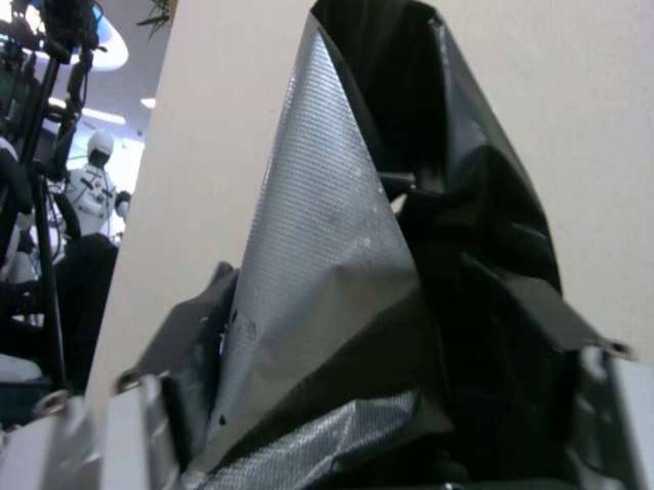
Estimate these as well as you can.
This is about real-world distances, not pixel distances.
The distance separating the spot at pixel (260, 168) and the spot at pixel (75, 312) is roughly 87.1 cm.
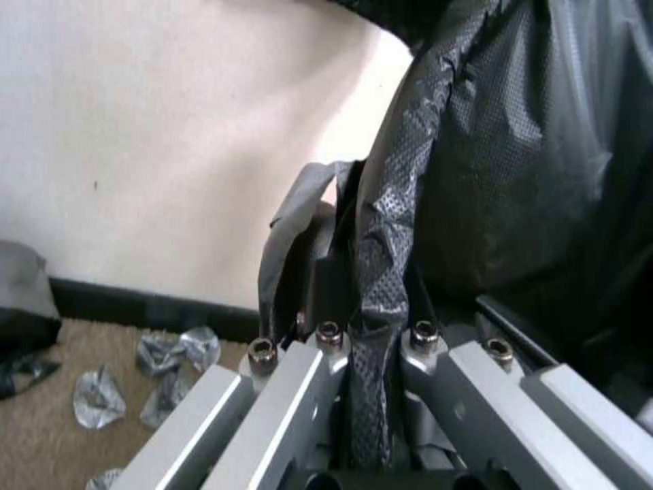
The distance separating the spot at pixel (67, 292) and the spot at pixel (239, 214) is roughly 23.1 cm.
